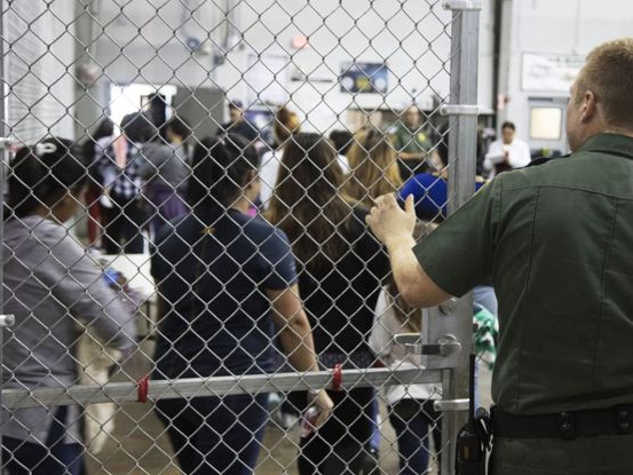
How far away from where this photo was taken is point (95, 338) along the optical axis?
257 cm

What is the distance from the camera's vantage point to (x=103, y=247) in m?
7.76

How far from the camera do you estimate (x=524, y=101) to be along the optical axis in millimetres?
14151

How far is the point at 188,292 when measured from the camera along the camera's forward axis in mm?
2649

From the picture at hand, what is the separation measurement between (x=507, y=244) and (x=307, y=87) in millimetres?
11534

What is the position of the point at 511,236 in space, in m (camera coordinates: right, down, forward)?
(0.43, 0.00, 1.99)

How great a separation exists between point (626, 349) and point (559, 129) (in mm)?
12708

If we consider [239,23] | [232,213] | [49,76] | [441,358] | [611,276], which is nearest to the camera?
[611,276]

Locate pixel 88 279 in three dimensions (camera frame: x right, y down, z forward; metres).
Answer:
(-0.62, 0.12, 2.52)

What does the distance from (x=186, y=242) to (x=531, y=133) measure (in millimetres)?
12183

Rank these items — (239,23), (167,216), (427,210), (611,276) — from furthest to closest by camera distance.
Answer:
(239,23), (167,216), (427,210), (611,276)

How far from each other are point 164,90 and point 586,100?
1108 cm

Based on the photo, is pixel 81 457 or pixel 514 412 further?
pixel 81 457

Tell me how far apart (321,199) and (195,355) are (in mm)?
916

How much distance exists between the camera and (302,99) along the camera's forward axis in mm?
13063

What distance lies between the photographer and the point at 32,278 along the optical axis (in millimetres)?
2507

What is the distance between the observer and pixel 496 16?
14.1m

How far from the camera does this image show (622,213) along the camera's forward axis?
6.40ft

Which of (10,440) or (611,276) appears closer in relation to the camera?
(611,276)

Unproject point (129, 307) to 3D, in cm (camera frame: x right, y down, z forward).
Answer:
(-53, 20, 260)

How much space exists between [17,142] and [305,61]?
1196 cm

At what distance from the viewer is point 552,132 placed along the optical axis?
14200 mm

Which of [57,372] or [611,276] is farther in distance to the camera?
[57,372]
